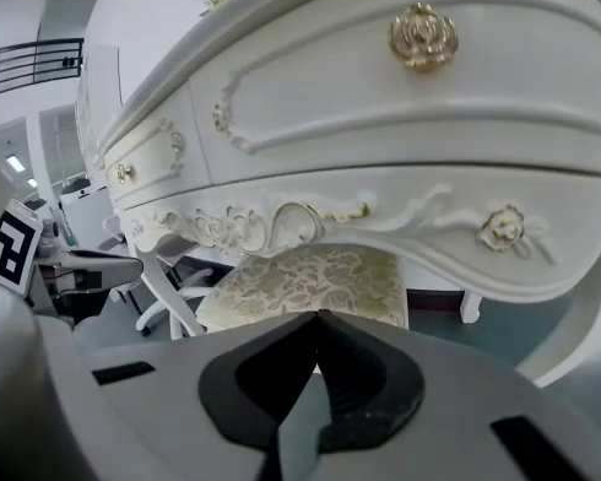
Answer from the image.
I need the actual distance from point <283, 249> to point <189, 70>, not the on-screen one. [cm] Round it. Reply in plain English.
In the real scene, point <283, 249> and point <189, 70> are separated by 20 cm, point to point.
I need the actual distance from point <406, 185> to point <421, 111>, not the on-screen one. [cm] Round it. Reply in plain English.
In the real scene, point <406, 185> and point <421, 111> are separated by 4 cm, point to point.
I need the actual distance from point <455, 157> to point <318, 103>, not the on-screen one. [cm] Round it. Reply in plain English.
In the real scene, point <455, 157> and point <318, 103> are separated by 9 cm, point to point.
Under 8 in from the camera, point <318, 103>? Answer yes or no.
yes
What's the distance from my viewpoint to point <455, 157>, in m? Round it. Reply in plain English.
Relative to the camera, point <455, 157> sits at a depth of 0.07 m.
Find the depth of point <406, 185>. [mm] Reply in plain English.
From the lens, point <406, 185> is about 97 mm away.
